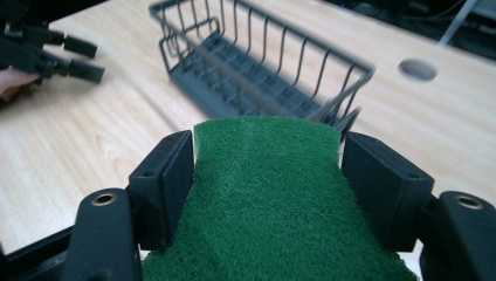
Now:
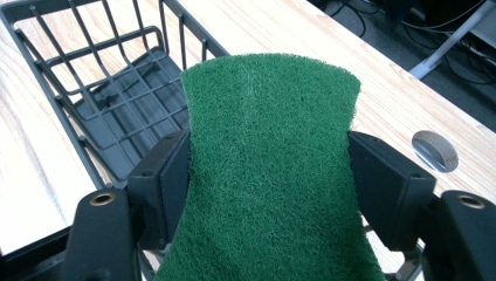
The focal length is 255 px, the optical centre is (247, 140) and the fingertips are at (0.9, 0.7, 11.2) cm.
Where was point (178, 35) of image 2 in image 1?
[232, 22]
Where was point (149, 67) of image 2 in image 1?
[213, 41]
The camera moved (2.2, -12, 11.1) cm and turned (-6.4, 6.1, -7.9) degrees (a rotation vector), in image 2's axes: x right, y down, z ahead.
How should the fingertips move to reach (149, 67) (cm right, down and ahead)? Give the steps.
Same point in image 1: (213, 41)
Lens distortion: small
Corrected for the turn = (213, 41) rotated by (6.4, -6.1, 7.9) degrees = (199, -2)
Parallax in y = -2 - 67 = -69 px
Pixels from centre = -2 - 140 = -142 px
Depth = (focal length * move down - pixels from centre * move ahead) / parallax = (255 * (-12) - (-142) * 11.1) / (-69) = (-3060 - (-1576.2)) / (-69) = -1483.8 / (-69) = 21.5 cm
Right of the camera = (x - centre x) * depth / focal length = (149 - 247) * 21.5 / 255 = -8.3 cm
Down from the camera = (y - centre y) * depth / focal length = (67 - 140) * 21.5 / 255 = -6.2 cm
From the fingertips = (right, down, depth) - fingertips = (-8.3, -6.2, 21.5) - (0.9, 0.7, 11.2) = (-9.2, -6.9, 10.3) cm
Is that point where the fingertips would close? no
